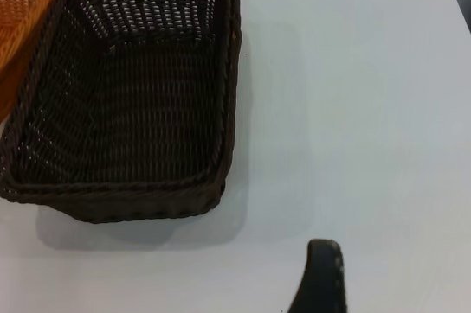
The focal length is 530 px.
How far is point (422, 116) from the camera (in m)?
0.586
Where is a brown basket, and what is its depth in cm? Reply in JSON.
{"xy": [119, 130], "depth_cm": 57.8}
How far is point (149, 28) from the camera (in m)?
0.662
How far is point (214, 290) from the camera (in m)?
0.476
